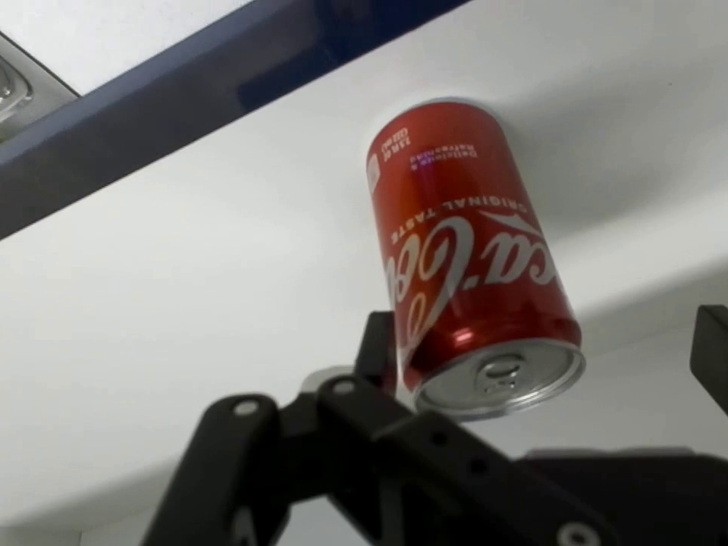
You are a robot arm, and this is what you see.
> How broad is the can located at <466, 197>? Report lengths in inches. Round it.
2 in
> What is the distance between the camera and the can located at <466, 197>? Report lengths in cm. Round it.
18 cm
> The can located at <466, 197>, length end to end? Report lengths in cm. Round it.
11 cm
